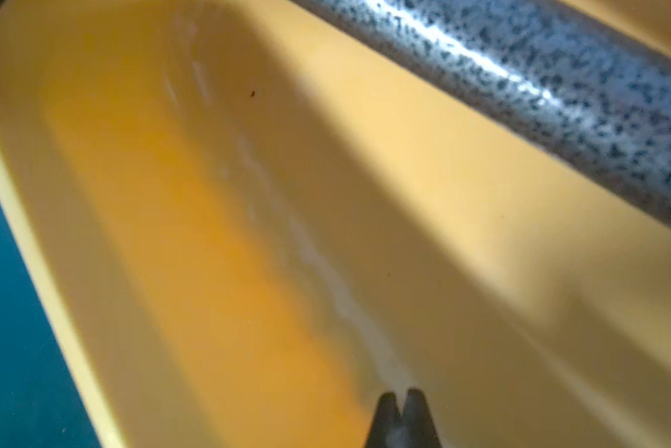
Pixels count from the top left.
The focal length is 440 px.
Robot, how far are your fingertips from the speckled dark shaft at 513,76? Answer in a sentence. The separation between the fingertips and the speckled dark shaft at 513,76 measures 72 millimeters.
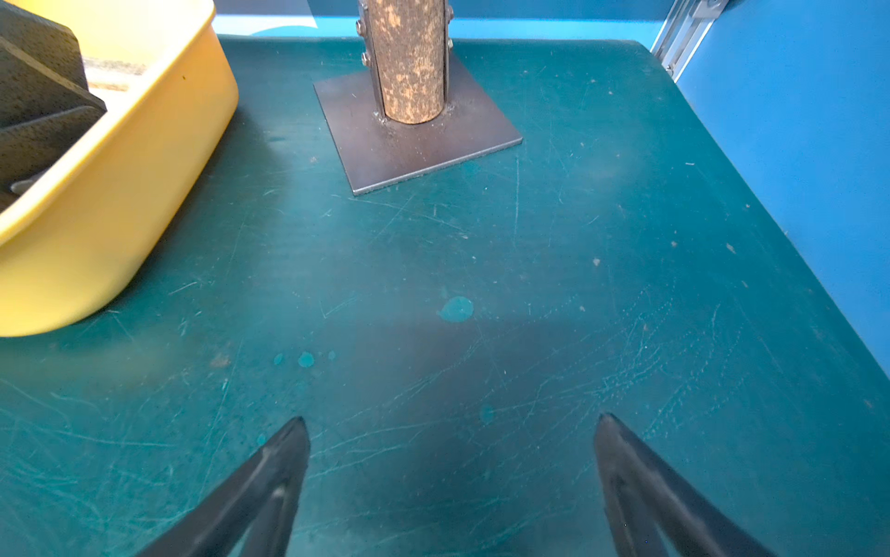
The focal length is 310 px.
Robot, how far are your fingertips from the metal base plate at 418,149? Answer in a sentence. The separation between the fingertips and the metal base plate at 418,149 measures 218 millimeters.
